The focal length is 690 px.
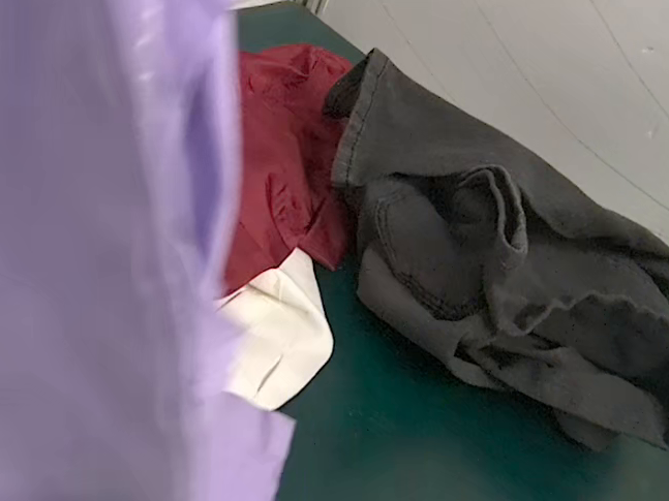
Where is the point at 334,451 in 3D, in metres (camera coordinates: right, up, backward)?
(-0.003, -0.121, -0.441)

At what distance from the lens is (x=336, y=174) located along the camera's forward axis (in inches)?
22.08

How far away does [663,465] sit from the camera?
569 millimetres

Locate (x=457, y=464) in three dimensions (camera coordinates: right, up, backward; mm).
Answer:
(80, -136, -478)

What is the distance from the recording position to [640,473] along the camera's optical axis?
21.65 inches

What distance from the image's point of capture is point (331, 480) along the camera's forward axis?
425 millimetres

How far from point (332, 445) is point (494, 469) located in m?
0.12

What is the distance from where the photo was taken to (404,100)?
1.950 feet

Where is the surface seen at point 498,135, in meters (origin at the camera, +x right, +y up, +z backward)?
(0.128, 0.085, -0.586)

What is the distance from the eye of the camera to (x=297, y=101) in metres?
0.65

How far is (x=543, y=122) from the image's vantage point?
83.9cm

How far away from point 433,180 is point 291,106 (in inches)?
6.48

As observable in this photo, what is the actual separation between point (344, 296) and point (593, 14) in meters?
0.44

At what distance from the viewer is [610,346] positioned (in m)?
0.52

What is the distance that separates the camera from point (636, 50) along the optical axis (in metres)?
0.77

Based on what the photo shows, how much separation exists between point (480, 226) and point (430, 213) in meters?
0.04
